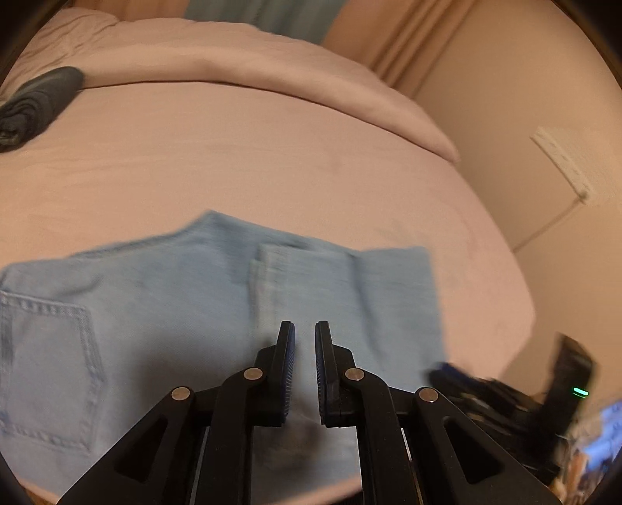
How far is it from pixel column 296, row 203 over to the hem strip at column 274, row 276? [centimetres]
10.7 cm

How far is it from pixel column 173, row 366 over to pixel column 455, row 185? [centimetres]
78.2 cm

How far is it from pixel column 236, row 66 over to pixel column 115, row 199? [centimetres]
44.0 cm

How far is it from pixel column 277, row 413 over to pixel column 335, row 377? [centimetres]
2.4 cm

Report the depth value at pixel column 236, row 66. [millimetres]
384 mm

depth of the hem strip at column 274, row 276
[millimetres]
191 mm

